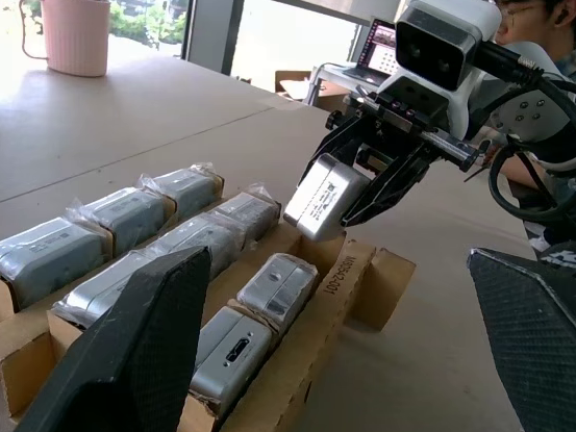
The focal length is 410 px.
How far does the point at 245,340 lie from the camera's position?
15.0cm

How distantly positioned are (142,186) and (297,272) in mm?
106

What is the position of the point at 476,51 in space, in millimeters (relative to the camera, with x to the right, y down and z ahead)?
(91, -80, 198)

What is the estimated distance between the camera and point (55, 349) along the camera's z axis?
0.151m

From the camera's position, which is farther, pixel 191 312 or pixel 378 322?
pixel 378 322

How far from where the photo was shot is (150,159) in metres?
0.371

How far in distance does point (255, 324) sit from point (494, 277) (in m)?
0.096

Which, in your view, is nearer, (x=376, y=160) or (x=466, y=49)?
(x=466, y=49)

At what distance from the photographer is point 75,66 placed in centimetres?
52.5

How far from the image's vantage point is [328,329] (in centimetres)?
18.3

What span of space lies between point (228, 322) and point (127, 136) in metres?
0.308

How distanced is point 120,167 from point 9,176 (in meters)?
0.078

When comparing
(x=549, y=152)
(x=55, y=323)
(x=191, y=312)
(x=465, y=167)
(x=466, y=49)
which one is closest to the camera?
(x=191, y=312)

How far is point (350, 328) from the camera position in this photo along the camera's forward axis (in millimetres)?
242

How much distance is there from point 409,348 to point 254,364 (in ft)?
0.409

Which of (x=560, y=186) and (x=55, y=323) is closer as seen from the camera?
(x=55, y=323)

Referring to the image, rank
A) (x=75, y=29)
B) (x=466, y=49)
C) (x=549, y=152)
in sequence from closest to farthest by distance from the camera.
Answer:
(x=466, y=49) < (x=549, y=152) < (x=75, y=29)

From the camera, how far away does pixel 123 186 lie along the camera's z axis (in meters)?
0.316

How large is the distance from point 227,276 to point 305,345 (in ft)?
0.174

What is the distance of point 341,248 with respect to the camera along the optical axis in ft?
0.816

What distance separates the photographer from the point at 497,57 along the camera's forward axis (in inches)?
7.77

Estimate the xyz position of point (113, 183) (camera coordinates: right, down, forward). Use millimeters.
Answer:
(-133, -24, 316)

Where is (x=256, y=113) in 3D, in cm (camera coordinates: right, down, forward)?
(-4.3, -14.3, 58.7)
